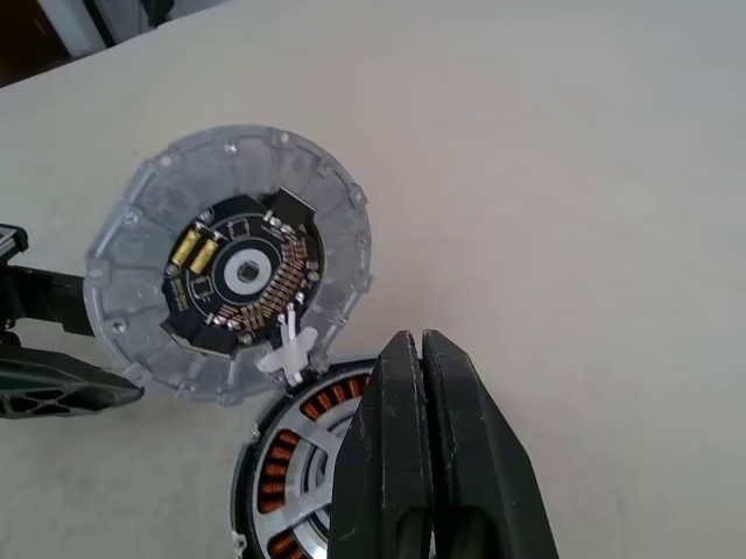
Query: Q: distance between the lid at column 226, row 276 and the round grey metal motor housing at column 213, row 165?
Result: 3.4 centimeters
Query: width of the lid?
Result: 8.2 centimeters
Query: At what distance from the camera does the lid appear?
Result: 14.1 centimeters
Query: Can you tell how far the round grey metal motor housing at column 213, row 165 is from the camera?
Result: 12.6 centimeters
